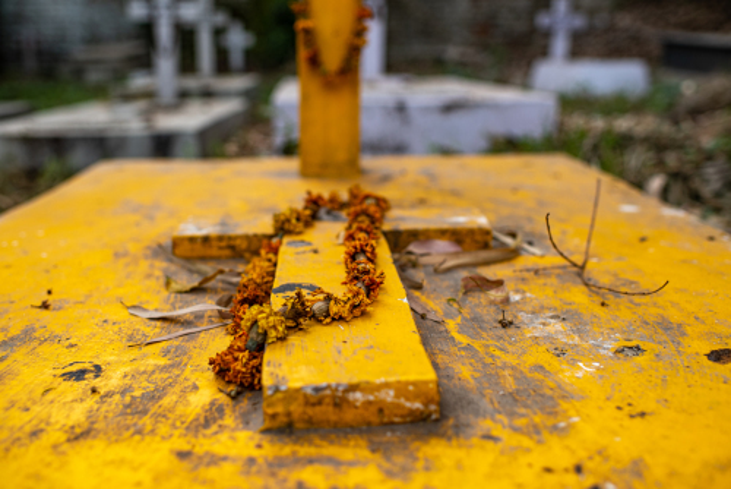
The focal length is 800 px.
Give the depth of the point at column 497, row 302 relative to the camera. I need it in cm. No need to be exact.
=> 87cm.
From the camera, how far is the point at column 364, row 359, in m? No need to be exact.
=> 0.71m.
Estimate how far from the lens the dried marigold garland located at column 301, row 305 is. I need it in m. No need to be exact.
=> 0.76m.
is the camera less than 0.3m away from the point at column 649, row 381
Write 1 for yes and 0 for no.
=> 0
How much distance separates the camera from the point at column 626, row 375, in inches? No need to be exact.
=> 29in.
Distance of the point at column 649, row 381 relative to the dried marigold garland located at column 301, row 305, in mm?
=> 328mm.
